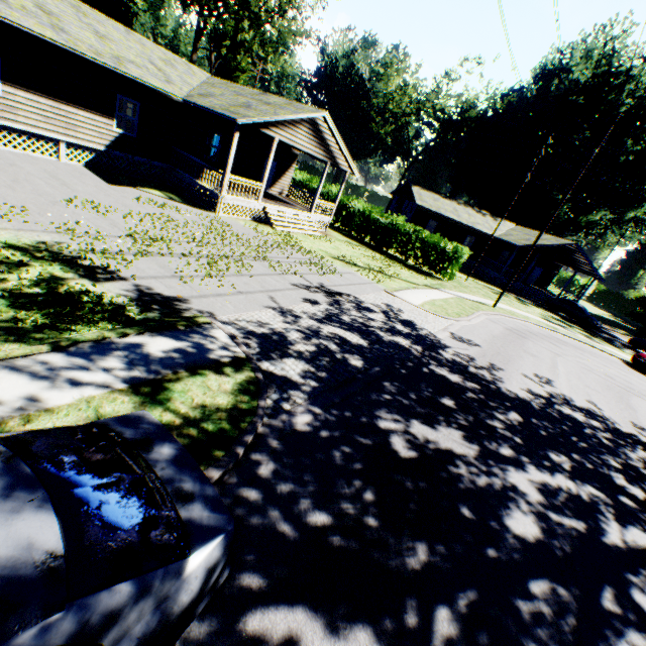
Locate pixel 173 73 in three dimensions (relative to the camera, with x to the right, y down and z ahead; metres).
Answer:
(-8.23, -13.72, 17.73)

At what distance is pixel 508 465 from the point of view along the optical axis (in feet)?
22.2

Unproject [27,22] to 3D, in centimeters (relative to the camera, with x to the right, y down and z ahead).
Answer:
(-1053, -1071, 1152)

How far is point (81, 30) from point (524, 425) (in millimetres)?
22658

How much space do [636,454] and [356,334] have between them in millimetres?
9070

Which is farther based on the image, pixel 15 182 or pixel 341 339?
pixel 15 182

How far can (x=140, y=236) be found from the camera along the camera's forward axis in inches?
412

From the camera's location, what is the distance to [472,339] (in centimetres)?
1383

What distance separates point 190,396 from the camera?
5133mm

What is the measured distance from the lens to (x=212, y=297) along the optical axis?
859 centimetres

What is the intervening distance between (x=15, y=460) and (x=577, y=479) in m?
9.67

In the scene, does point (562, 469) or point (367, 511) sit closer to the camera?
point (367, 511)

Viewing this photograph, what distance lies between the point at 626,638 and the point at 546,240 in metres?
37.4

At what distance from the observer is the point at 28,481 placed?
203cm

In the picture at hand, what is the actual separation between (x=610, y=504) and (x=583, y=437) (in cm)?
287

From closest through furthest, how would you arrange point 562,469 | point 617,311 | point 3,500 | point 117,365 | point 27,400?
1. point 3,500
2. point 27,400
3. point 117,365
4. point 562,469
5. point 617,311

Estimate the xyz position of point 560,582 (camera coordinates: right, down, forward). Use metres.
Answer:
(3.46, 3.78, 4.70)

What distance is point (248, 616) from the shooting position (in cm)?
311

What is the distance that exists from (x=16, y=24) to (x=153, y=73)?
5.68 metres

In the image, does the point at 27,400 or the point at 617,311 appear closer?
the point at 27,400

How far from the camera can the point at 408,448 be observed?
19.9ft

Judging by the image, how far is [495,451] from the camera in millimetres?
7031

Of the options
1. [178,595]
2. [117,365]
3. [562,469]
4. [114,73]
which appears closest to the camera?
[178,595]
